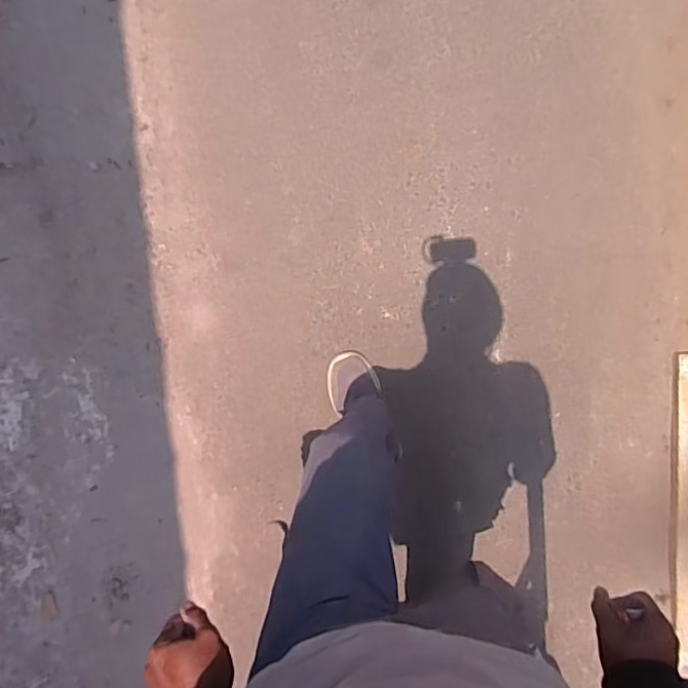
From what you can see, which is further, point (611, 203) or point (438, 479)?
point (438, 479)

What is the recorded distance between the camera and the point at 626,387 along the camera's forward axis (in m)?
1.269

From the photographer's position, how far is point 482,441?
4.243 feet

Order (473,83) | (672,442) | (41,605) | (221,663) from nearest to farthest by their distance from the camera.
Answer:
(221,663) < (473,83) < (672,442) < (41,605)

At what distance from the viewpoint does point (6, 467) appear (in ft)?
4.397

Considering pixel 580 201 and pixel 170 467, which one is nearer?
pixel 580 201

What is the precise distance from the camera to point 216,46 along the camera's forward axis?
116.1 cm

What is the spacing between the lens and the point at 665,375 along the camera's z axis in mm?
1262

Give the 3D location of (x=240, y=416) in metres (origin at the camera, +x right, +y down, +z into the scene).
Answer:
(-0.226, 0.158, 1.309)

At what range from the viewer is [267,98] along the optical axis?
117.6 cm

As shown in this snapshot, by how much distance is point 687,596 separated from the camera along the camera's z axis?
52.54 inches

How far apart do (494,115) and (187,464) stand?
1.026 metres

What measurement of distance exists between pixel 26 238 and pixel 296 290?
567 millimetres

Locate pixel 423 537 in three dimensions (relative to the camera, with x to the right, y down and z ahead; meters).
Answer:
(0.188, 0.446, 1.340)

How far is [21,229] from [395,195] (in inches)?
31.02

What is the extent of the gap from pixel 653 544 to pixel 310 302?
983 millimetres

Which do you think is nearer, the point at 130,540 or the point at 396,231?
the point at 396,231

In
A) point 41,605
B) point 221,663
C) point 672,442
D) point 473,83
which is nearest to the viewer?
point 221,663

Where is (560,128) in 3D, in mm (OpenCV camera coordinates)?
(466, -464, 1170)

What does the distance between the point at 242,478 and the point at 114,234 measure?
0.600 meters

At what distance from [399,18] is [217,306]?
72.2cm

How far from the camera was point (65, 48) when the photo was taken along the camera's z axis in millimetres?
1184

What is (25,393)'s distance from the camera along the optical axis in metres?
1.313
